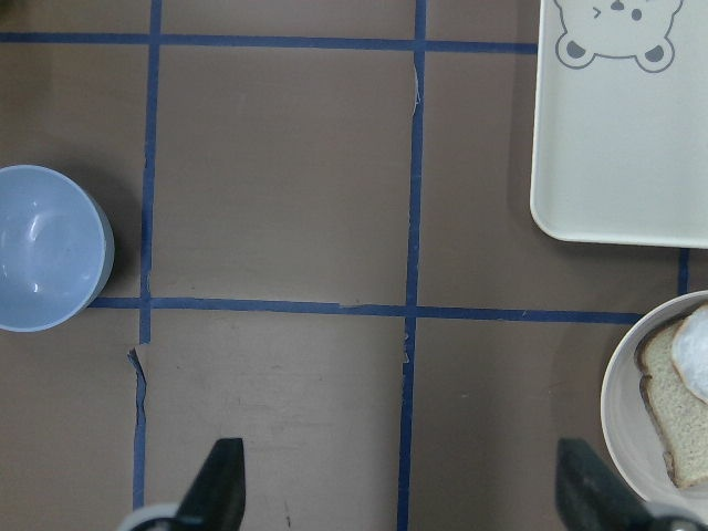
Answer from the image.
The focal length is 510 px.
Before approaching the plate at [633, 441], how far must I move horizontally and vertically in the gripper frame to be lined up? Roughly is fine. It's 23 cm to the right and 13 cm down in the gripper's frame.
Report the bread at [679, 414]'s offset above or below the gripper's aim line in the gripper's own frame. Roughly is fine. Move the gripper 10 cm down.
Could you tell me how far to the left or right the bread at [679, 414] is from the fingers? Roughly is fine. 27 cm to the right, more or less.
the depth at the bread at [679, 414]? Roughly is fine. 44 cm from the camera.
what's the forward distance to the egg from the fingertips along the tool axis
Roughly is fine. That'd be 27 cm.
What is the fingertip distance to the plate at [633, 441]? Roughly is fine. approx 38 cm
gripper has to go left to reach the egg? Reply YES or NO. NO
